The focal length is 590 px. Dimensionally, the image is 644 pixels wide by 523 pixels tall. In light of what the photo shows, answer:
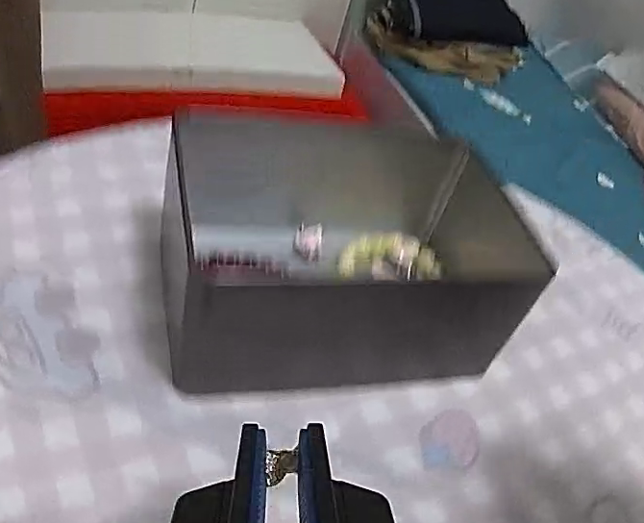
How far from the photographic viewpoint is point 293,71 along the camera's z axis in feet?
3.728

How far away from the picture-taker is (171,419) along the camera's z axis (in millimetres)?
208

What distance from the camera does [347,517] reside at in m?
0.082

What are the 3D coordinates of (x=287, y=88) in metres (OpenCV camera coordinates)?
(-0.064, -0.342, 1.134)

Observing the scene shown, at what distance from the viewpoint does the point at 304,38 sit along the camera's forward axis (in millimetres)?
1274

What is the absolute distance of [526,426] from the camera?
0.818 feet

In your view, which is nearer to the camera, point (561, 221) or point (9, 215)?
point (9, 215)

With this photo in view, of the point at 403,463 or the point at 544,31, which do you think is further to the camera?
the point at 544,31

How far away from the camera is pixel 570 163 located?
3.623ft

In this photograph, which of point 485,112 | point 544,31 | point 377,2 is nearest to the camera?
point 485,112

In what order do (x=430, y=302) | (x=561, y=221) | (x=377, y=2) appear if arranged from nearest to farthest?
(x=430, y=302)
(x=561, y=221)
(x=377, y=2)

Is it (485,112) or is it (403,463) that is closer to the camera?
(403,463)

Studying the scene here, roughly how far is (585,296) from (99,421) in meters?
0.277

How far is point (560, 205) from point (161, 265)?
0.868m

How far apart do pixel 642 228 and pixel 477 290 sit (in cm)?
98.8

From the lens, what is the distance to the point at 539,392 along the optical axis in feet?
0.872

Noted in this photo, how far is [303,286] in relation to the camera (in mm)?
185

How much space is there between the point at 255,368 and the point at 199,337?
0.029 metres

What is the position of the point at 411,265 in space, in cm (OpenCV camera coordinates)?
(4.5, 0.2, 29.5)

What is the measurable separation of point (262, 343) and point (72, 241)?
4.55 inches

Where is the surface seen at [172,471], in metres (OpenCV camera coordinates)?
(-0.052, 0.074, 0.193)

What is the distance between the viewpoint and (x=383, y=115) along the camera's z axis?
1.248 meters

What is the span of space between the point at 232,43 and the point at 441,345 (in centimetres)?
108.7
